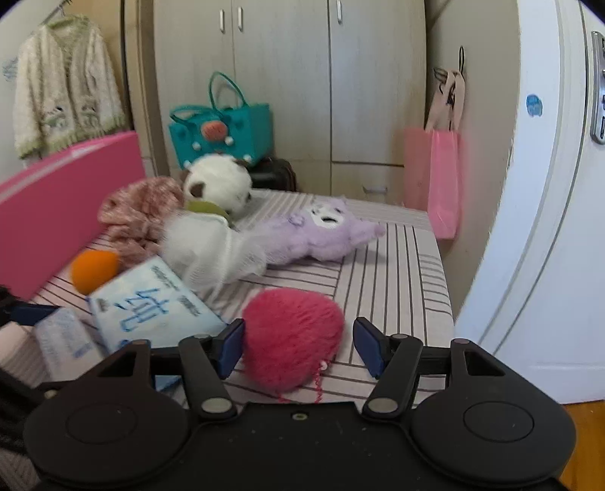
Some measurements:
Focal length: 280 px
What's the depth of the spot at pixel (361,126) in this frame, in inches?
36.9

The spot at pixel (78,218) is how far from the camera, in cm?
26.3

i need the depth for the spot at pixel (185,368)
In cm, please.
7.2

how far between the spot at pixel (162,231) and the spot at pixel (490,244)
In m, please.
0.517

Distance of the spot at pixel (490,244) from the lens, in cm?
43.3

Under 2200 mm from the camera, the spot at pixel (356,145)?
yes

